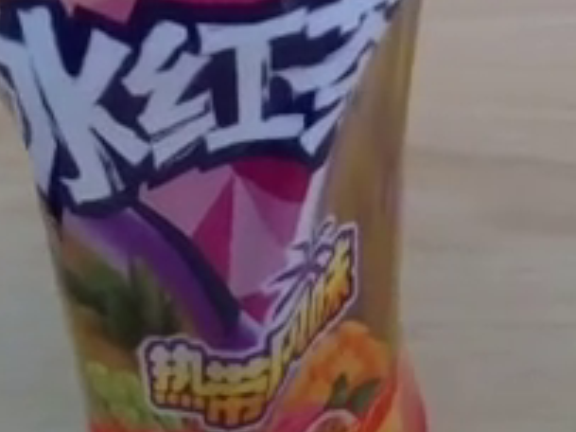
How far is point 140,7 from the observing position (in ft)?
0.33

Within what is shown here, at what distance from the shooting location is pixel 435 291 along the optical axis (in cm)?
24.1

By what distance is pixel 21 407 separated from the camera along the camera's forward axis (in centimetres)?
21.7

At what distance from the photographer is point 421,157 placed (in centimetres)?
28.3

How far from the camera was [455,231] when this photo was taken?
10.17 inches

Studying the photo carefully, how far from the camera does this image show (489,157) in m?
0.28

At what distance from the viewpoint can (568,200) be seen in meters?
0.26
